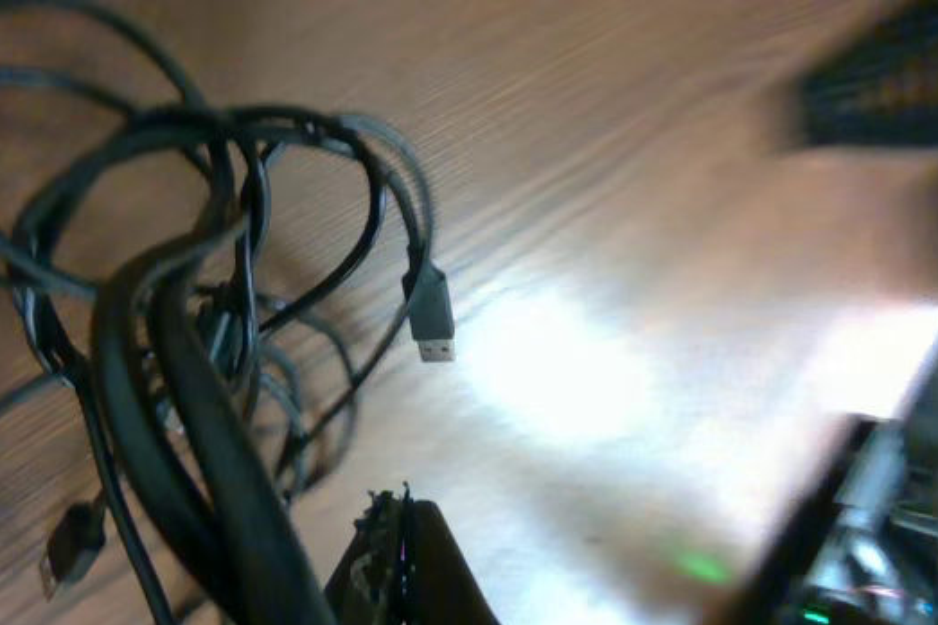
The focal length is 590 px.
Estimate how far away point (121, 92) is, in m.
0.162
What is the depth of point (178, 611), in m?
0.183
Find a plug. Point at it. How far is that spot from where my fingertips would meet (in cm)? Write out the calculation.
Where the fingertips would meet: pixel (410, 530), depth ≈ 9.5 cm
Plug: pixel (78, 539), depth ≈ 16.1 cm
Ahead = object depth - fingertip depth = 16.1 - 9.5 = 6.6 cm
Right of the fingertips ≈ -9.3 cm
Down from the fingertips ≈ 2.6 cm
Total distance = √(ahead² + right² + down²) = √(6.6² + (-9.3)² + 2.6²) = 11.7 cm
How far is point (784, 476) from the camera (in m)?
0.413
